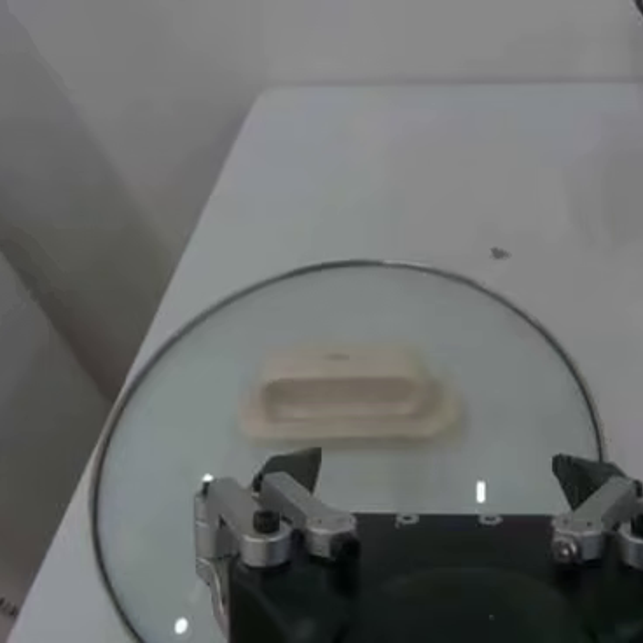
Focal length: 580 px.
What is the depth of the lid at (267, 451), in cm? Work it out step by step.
Actual span ~ 28.3 cm
Edge pixels: (91, 518), (554, 343)
Apparent span = sqrt((554 - 91)**2 + (518 - 343)**2) = 495 px
Depth = focal length * actual span / apparent span = 580 * 28.3 / 495 = 33.2 cm
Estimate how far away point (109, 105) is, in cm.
65.7
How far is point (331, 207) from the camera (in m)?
0.486
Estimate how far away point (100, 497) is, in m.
0.303
